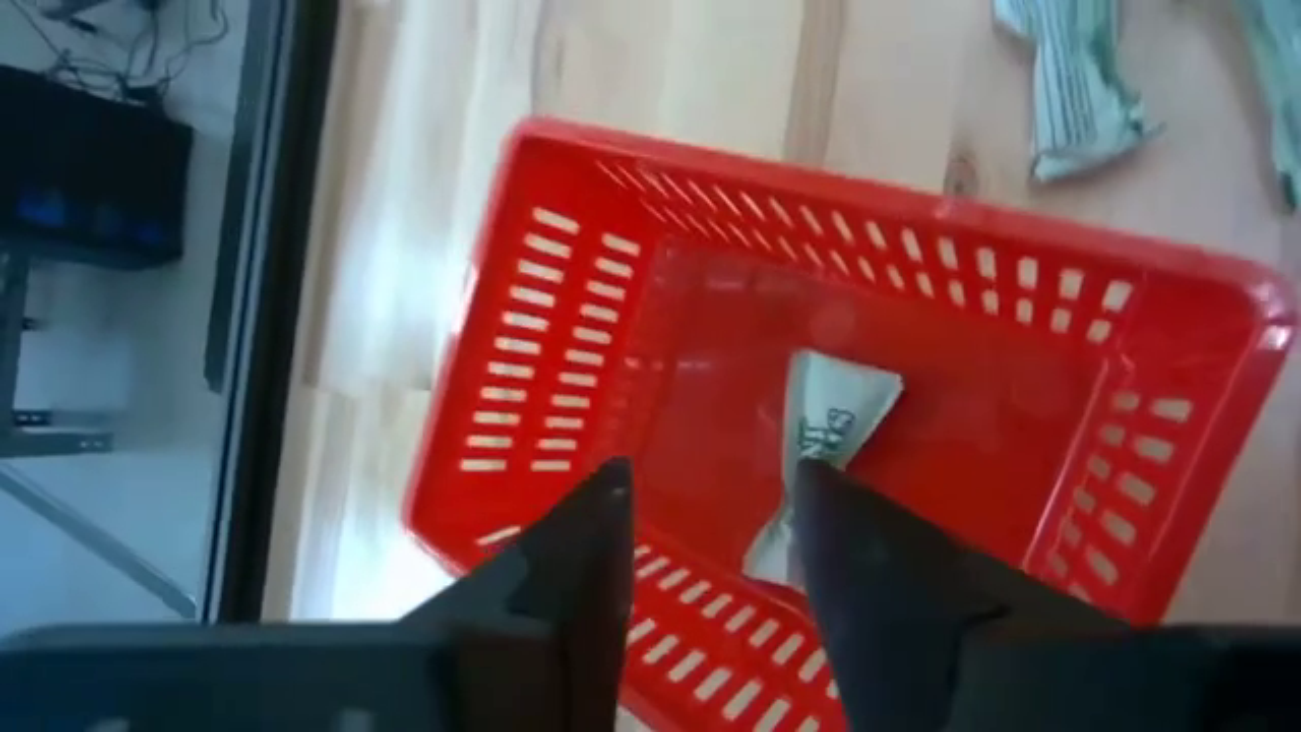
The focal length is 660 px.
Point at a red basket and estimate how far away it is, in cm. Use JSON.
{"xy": [679, 261], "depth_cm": 19.5}
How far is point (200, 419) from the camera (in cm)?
193.7
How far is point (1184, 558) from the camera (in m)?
0.092
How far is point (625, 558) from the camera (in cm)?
8.8
